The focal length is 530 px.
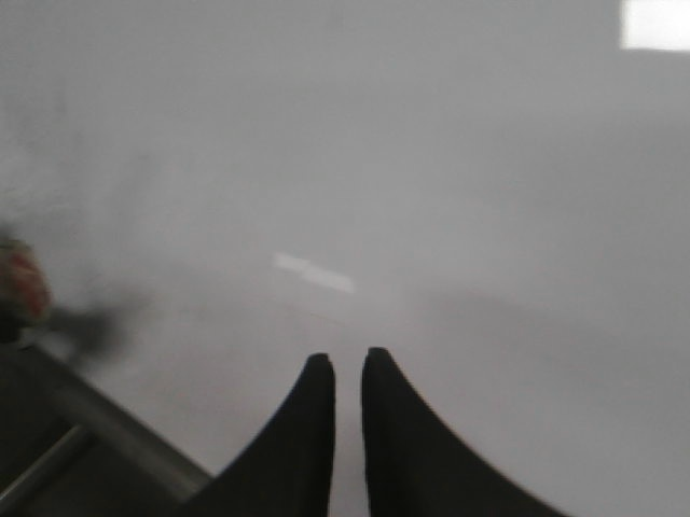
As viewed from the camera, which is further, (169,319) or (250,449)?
(169,319)

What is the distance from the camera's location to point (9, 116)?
33.5 cm

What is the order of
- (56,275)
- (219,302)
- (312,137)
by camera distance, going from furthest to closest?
1. (56,275)
2. (219,302)
3. (312,137)

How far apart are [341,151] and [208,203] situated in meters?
0.073

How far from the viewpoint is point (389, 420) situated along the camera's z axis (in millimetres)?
88

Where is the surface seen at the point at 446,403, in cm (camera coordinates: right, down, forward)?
(1.9, 3.0, 10.3)

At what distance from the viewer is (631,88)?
15.6 centimetres

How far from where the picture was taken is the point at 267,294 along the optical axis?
222 mm

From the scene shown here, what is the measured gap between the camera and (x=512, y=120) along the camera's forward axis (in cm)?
17.3

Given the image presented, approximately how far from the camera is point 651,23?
0.507ft

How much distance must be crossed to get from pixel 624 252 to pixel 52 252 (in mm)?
290

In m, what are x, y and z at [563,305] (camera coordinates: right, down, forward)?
(0.065, 0.018, 0.162)

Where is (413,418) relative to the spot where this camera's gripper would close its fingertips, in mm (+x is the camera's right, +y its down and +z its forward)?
(10, -3, -30)

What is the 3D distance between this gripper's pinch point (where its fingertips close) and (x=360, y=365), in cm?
8.1

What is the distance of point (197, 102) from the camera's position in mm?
249

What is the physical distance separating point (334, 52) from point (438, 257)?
0.306ft

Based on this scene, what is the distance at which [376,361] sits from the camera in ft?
0.354

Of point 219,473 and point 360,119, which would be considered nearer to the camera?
point 219,473

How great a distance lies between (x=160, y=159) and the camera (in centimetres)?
26.1

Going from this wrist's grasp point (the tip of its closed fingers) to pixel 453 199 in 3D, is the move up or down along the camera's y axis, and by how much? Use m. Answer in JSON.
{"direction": "up", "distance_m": 0.048}

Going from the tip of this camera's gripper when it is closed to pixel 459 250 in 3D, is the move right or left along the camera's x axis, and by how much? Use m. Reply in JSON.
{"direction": "right", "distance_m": 0.037}

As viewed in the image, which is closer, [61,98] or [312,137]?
[312,137]

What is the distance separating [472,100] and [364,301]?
0.266 ft

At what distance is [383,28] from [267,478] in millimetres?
172

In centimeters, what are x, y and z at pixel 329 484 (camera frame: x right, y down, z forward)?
(-0.4, 4.6, 10.2)

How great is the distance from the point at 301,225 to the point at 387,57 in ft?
0.239

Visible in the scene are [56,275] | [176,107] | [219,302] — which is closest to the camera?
[219,302]
